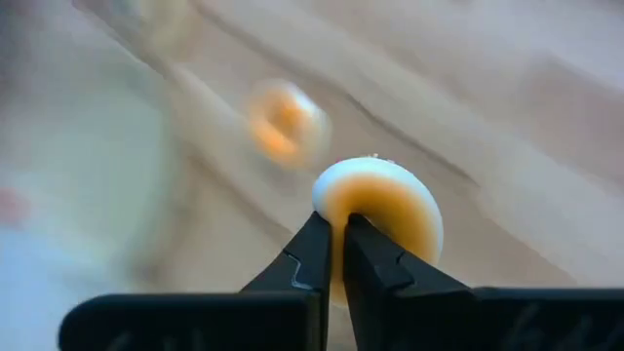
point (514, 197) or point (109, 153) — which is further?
point (109, 153)

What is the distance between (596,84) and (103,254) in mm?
381

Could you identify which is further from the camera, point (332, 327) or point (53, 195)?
point (53, 195)

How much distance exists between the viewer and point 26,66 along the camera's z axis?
1.267ft

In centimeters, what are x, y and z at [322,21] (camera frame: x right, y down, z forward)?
(0.9, -10.8, 22.6)

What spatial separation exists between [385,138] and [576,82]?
102 mm

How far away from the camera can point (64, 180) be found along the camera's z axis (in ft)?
1.046

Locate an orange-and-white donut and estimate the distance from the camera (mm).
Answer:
(391,199), 99 mm

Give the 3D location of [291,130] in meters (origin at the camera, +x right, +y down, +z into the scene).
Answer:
(-0.012, -0.028, 0.210)

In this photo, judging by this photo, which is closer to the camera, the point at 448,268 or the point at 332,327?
the point at 448,268

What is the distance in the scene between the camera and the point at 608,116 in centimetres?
15.8

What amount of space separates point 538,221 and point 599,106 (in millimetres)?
65

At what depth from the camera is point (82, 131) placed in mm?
317

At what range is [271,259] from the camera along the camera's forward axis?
231 mm

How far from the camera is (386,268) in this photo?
0.067 metres

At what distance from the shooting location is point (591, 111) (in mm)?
160

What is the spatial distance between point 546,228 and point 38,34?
53.9 centimetres

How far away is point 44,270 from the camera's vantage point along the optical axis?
1.123 ft
